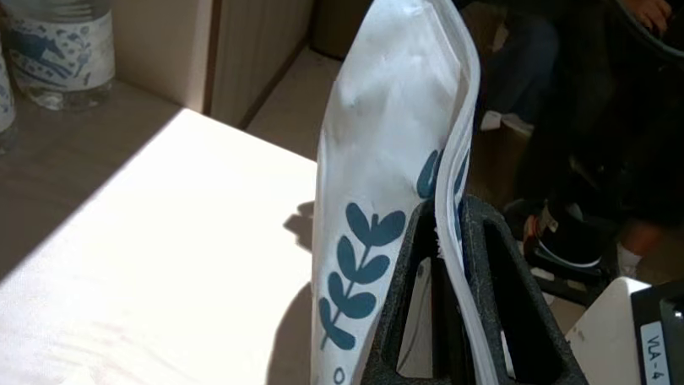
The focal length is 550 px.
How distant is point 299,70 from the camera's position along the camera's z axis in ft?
6.026

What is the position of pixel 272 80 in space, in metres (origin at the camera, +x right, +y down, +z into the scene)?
(-0.200, -0.328, 1.683)

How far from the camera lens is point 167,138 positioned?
466mm

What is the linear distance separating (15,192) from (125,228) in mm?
75

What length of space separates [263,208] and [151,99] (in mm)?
149

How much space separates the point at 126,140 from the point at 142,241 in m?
0.102

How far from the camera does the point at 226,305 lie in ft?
1.210

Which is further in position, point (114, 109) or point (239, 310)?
point (114, 109)

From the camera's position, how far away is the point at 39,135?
0.435 metres

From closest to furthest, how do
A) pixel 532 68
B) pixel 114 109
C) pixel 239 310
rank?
pixel 239 310
pixel 114 109
pixel 532 68

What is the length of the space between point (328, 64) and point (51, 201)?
5.231 ft

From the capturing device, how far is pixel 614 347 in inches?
10.67

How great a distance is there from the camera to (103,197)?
1.339 feet

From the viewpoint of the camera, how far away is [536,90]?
1386mm

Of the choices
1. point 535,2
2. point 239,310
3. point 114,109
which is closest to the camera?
point 535,2

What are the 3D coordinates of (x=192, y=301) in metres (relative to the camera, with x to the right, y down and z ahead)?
(-0.096, 0.071, 0.364)

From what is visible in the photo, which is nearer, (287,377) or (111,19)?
(287,377)

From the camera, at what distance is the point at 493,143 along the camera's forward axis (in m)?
1.519

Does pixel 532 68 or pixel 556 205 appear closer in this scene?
pixel 556 205

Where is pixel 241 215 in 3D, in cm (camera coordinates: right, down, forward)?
(-7.5, 1.8, 42.7)

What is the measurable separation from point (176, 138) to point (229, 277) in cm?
14.4

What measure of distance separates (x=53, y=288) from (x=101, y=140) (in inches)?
5.42

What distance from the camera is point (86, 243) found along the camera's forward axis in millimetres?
377
